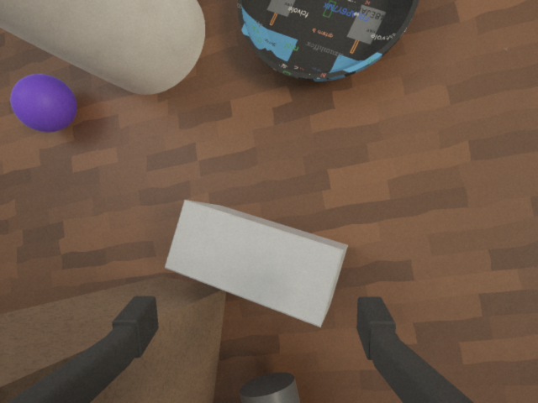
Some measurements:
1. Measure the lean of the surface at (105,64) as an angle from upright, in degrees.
3
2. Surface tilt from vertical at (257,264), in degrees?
90
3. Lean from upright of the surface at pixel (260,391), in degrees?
0
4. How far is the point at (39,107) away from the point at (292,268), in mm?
199
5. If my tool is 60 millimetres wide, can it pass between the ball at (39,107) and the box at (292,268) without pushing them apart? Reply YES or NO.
YES
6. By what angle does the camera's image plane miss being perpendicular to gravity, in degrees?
15
